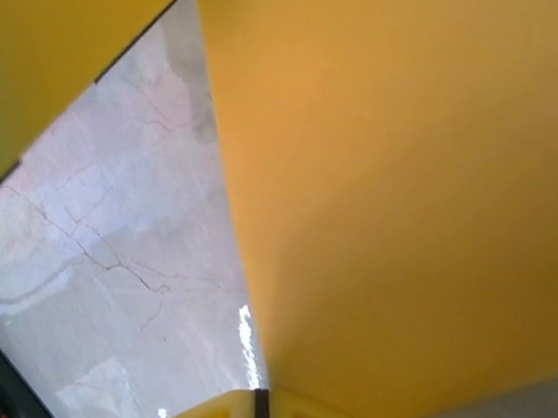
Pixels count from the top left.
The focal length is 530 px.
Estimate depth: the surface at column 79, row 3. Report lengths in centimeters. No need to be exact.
About 4 centimeters.
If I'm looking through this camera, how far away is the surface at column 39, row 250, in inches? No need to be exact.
About 6 inches.
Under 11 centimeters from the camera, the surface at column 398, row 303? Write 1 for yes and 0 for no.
1
